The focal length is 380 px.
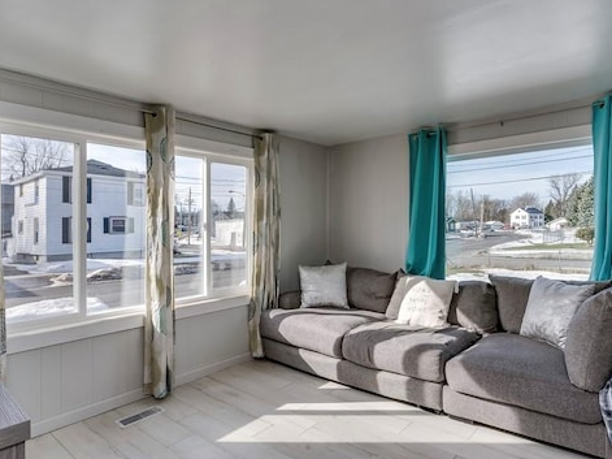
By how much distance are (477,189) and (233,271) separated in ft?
8.49

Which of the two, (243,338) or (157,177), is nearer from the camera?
(157,177)

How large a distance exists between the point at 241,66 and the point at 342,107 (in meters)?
1.07

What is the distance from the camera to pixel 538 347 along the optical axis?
2.52 meters

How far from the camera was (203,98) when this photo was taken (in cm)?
309

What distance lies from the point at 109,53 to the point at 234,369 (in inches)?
109

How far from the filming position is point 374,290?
13.0 feet

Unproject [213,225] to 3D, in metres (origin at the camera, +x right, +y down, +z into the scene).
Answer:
(-0.88, -0.04, 3.81)

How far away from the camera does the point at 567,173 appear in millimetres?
3120

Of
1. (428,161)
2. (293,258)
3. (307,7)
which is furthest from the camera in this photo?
(293,258)

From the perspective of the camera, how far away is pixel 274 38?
2.06 m

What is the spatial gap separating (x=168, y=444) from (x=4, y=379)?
107 centimetres

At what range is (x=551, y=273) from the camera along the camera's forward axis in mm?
3184

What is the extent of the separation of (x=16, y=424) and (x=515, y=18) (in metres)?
2.33

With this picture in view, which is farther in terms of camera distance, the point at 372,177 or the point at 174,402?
the point at 372,177

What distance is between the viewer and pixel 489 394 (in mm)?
2374

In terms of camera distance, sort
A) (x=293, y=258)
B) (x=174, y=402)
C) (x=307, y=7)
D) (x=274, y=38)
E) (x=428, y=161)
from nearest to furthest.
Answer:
(x=307, y=7), (x=274, y=38), (x=174, y=402), (x=428, y=161), (x=293, y=258)

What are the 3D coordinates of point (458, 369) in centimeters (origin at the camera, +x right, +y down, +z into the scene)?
(103, 94, 252)

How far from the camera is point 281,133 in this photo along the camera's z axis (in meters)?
4.20

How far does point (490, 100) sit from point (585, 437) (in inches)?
95.3

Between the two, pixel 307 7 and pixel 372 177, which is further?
pixel 372 177

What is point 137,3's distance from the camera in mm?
1772

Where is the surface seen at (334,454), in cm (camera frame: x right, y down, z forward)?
(18, 133, 229)
